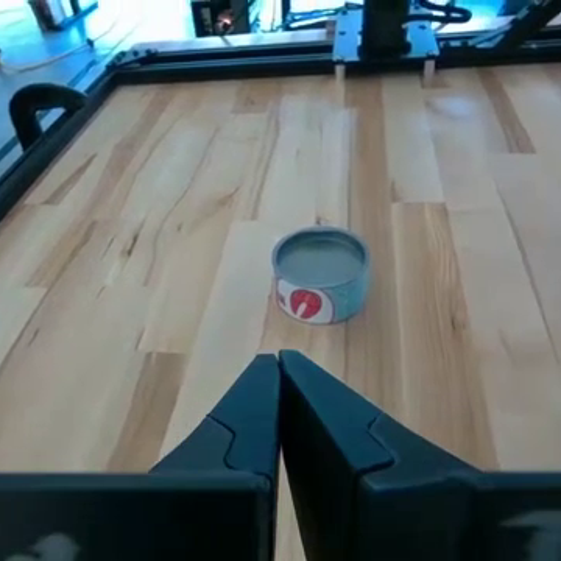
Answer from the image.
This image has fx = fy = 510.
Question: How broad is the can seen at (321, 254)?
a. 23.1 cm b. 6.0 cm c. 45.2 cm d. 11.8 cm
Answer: b

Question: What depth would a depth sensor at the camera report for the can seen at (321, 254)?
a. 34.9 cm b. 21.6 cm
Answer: a

